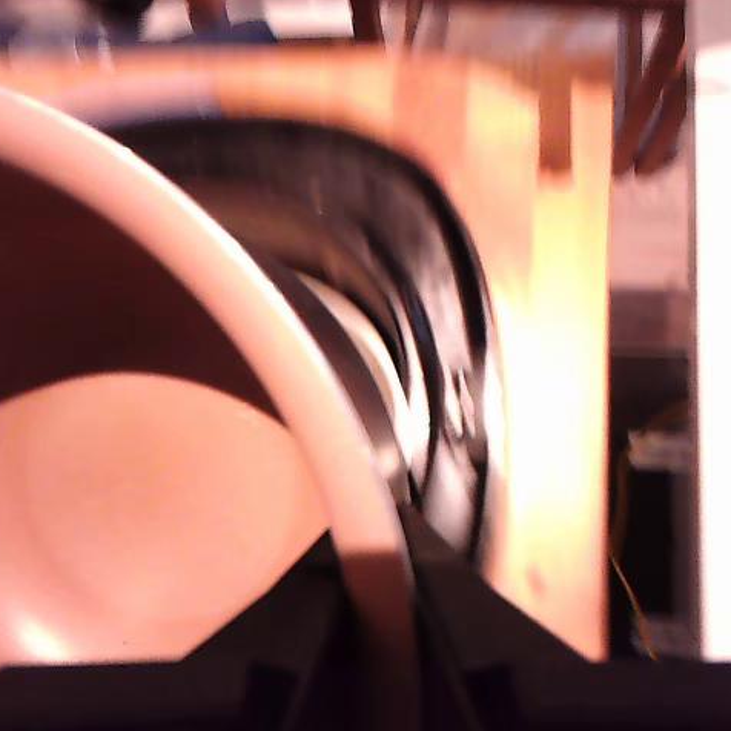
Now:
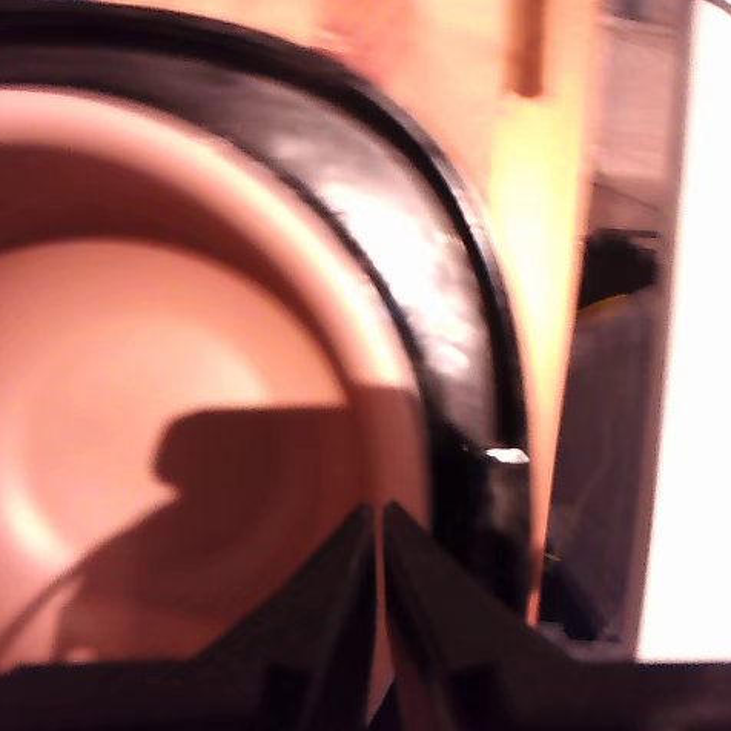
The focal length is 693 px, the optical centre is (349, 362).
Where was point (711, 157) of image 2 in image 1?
[720, 203]
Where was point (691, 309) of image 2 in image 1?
[716, 327]
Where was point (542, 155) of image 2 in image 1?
[576, 216]
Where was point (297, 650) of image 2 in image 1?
on the gripper
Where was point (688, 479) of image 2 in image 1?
[730, 477]
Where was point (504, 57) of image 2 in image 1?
[538, 146]
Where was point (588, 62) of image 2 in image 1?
[609, 144]
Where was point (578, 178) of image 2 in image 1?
[608, 232]
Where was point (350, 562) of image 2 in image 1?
on the gripper
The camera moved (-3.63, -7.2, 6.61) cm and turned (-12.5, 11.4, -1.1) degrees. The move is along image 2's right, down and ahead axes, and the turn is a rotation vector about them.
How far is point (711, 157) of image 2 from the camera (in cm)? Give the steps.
Match in image 1: (720, 203)
Lens distortion: small
With the camera's turn undone = (720, 203) rotated by (12.5, -11.4, 1.1) degrees = (581, 60)
Disparity in x = 581 - 711 = -130 px
Pixels from centre = 581 - 349 = 232 px
Depth = (focal length * move right - pixels from centre * move ahead) / disparity = (693 * (-3.63) - 232 * 6.61) / (-130) = (-2515.59 - 1533.52) / (-130) = -4049.11 / (-130) = 31.1 cm
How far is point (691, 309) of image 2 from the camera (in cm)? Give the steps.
Match in image 1: (716, 327)
Lens distortion: small
With the camera's turn undone = (716, 327) rotated by (12.5, -11.4, 1.1) degrees = (565, 186)
Disparity in x = 565 - 691 = -126 px
Pixels from centre = 565 - 349 = 216 px
Depth = (focal length * move right - pixels from centre * move ahead) / disparity = (693 * (-3.63) - 216 * 6.61) / (-126) = (-2515.59 - 1427.76) / (-126) = -3943.35 / (-126) = 31.3 cm
